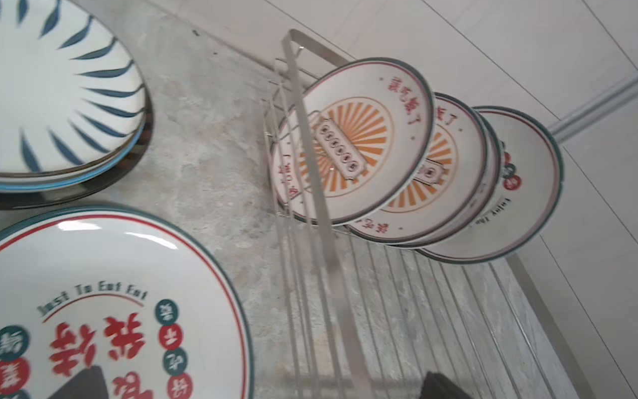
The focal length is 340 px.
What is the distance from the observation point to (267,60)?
1.874 ft

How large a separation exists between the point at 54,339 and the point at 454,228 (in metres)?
0.358

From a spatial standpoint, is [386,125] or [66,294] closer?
[66,294]

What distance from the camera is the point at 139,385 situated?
20.4cm

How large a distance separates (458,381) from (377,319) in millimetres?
130

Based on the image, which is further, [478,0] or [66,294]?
[478,0]

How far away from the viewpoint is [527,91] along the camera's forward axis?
2.471ft

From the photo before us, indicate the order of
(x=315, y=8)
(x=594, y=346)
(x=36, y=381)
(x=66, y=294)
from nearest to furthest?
1. (x=36, y=381)
2. (x=66, y=294)
3. (x=315, y=8)
4. (x=594, y=346)

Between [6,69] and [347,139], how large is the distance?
0.305m

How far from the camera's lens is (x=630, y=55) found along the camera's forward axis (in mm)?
724

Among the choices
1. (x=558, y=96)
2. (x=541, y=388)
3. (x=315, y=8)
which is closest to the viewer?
(x=315, y=8)

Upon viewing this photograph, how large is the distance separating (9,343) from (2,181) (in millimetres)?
91

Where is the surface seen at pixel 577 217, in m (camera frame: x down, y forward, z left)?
(0.034, 0.791, -0.517)

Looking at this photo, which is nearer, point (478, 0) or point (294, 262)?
point (294, 262)

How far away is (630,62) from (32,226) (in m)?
0.968

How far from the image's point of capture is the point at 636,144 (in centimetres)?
75.3

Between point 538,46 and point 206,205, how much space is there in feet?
2.160

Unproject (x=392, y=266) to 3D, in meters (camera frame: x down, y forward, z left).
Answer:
(0.085, 0.479, -0.095)

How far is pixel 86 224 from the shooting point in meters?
0.214

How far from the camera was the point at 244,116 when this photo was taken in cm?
43.4

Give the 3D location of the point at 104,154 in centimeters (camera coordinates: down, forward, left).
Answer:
(-3.3, 24.0, 16.9)

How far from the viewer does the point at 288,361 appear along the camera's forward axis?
297mm

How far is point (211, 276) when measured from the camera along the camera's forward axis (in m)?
0.258
